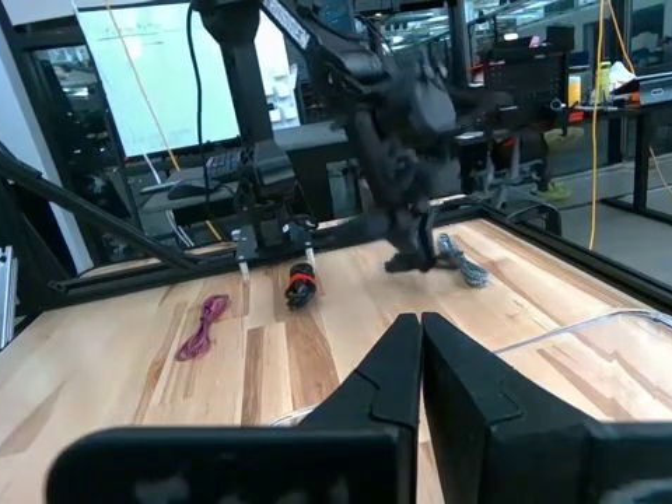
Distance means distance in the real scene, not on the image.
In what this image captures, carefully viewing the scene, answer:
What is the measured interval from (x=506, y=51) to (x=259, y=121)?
6.210 ft

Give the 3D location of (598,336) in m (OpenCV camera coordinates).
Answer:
(0.241, 0.078, 0.394)

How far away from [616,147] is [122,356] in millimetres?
4159

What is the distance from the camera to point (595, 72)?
2487 millimetres

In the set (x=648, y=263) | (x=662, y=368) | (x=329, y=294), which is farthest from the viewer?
(x=648, y=263)

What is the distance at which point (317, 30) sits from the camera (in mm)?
554

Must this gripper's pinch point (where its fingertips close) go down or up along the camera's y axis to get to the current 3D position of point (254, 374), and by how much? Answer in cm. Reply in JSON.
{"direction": "down", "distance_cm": 10.2}

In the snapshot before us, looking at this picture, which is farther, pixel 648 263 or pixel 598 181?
pixel 598 181

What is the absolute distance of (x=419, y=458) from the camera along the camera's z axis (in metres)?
0.311

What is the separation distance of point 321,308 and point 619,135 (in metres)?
3.990

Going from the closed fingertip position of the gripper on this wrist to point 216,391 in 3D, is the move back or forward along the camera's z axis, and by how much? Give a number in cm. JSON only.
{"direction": "forward", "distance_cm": 33.0}

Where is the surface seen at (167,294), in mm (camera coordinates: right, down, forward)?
(-245, 63, 688)

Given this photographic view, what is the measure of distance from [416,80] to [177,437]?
0.512 m

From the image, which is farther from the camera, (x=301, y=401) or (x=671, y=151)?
(x=671, y=151)

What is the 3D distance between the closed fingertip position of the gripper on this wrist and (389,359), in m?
0.033

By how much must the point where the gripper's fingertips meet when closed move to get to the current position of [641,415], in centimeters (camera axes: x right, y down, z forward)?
(19.7, 9.9, 19.4)

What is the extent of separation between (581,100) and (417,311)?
2.474 meters

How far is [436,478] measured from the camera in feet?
0.963

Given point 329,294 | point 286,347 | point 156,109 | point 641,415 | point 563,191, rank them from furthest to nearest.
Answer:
point 563,191 > point 156,109 > point 329,294 > point 286,347 > point 641,415

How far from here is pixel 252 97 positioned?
666mm

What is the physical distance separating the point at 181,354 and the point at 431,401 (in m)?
0.475

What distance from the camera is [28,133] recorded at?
122.69 inches

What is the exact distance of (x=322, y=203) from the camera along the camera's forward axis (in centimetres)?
114.0

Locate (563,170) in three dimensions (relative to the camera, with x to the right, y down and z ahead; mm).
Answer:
(1880, -677, 3568)

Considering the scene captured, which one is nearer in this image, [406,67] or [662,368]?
[662,368]

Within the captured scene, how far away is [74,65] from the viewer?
126.50 inches

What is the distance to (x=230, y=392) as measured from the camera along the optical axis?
16.94 inches
